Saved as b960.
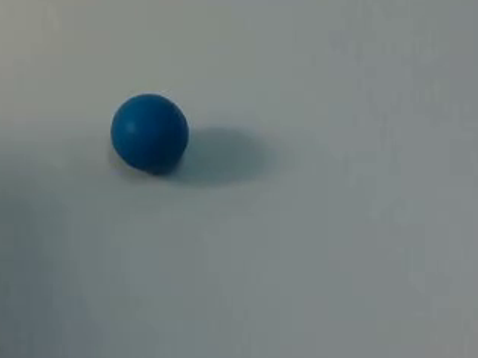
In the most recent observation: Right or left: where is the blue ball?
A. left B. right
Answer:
A.
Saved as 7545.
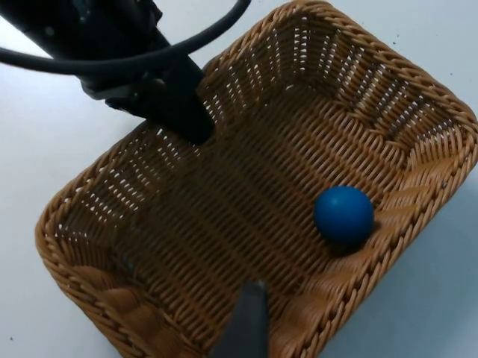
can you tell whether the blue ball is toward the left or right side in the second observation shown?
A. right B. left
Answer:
A.
